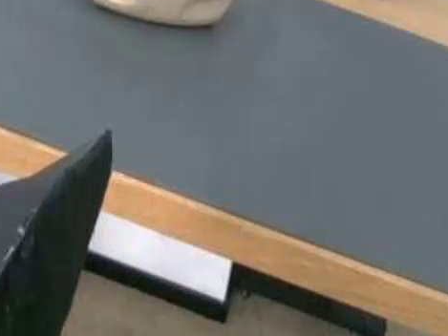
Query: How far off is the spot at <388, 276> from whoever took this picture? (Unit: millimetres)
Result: 276mm
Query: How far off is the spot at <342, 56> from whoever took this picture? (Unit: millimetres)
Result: 483mm
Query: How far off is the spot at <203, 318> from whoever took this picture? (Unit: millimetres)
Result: 1277mm
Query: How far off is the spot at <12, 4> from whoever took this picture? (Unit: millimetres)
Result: 400mm
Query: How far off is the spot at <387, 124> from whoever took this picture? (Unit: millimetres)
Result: 398mm
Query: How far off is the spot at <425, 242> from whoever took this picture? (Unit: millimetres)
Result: 301mm
